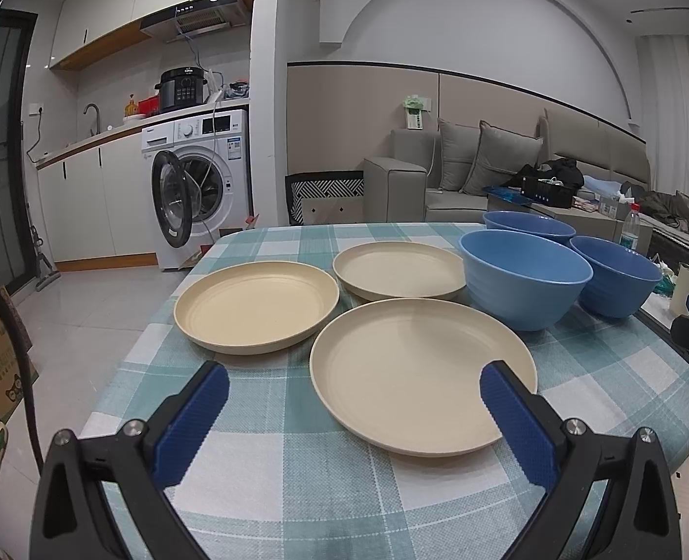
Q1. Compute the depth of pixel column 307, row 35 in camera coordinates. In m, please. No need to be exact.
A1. 1.53

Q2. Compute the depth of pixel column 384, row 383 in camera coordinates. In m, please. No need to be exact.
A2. 0.24

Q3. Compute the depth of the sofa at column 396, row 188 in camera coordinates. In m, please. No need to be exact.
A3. 1.25

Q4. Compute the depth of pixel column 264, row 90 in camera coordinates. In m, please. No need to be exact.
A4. 1.23

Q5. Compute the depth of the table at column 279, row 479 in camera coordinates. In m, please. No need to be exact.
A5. 0.17

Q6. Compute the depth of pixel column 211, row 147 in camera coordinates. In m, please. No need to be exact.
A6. 1.28

